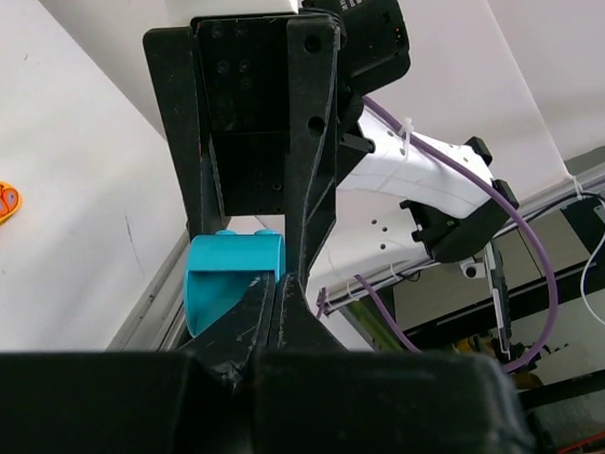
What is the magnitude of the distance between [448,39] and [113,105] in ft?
1.772

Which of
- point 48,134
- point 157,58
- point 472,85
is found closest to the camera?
point 157,58

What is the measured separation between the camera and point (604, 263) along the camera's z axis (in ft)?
2.247

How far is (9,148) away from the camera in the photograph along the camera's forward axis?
501 mm

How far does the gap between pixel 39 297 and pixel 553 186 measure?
0.797m

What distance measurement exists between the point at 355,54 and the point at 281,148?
90 millimetres

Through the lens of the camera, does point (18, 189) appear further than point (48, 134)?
No

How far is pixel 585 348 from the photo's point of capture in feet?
11.593

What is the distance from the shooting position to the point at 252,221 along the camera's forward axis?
0.861 meters

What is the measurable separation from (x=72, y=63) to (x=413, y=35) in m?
0.532

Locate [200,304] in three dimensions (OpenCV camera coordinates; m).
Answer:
(-0.037, 0.028, 0.151)

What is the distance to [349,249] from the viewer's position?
1.750 ft

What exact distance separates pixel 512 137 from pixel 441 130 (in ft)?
0.389

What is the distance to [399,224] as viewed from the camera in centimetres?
51.8

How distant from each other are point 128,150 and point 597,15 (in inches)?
28.34

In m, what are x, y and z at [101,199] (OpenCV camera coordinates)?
(-0.279, -0.038, 0.580)

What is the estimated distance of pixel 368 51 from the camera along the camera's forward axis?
26.0 centimetres

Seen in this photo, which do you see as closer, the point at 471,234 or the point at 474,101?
the point at 471,234

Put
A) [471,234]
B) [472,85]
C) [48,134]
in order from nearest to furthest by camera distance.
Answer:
[471,234], [48,134], [472,85]

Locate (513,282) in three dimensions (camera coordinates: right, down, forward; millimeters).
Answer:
(1652, 436, 3320)

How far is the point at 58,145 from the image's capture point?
563 mm

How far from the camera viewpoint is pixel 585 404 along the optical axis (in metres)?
3.652
